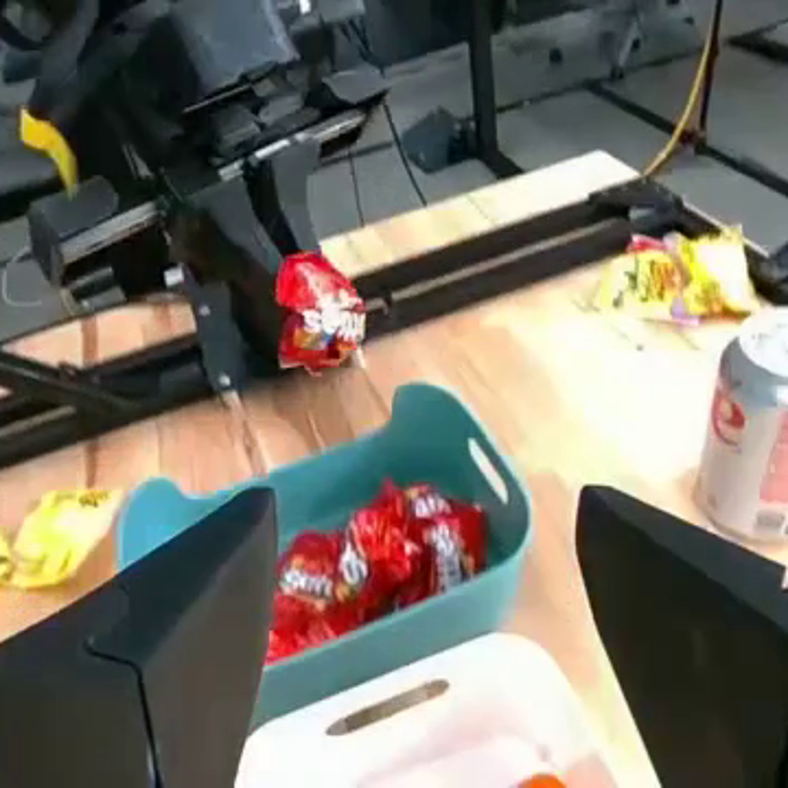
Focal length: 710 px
Of the red crinkly candy packet at pixel [316, 294] and the yellow candy packet at pixel [66, 524], the more compact one in real life is the red crinkly candy packet.
Which way the yellow candy packet at pixel [66, 524] moves to reach the red crinkly candy packet at pixel [316, 294], left or right in the image: right.
The vertical direction in the picture that takes the red crinkly candy packet at pixel [316, 294] to the yellow candy packet at pixel [66, 524] is down.
Distance to the camera of the red crinkly candy packet at pixel [316, 294], compared with the yellow candy packet at pixel [66, 524]: closer.
